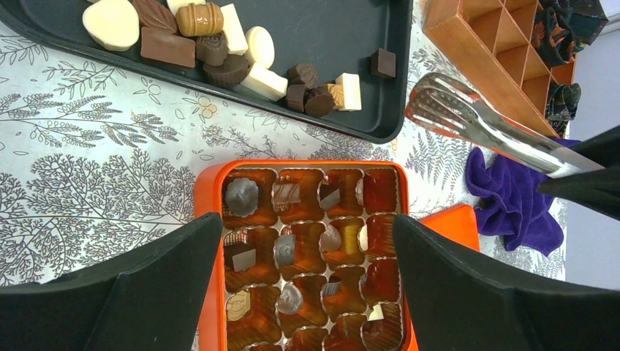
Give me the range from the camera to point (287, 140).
0.294 meters.

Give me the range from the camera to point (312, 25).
0.313 meters.

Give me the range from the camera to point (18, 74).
0.192 meters.

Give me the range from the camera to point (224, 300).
0.204 meters.

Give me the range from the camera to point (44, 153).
0.197 meters.

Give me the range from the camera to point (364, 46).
0.351 meters.

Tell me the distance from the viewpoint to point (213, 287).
0.208 meters.

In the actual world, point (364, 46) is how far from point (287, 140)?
0.151 meters.

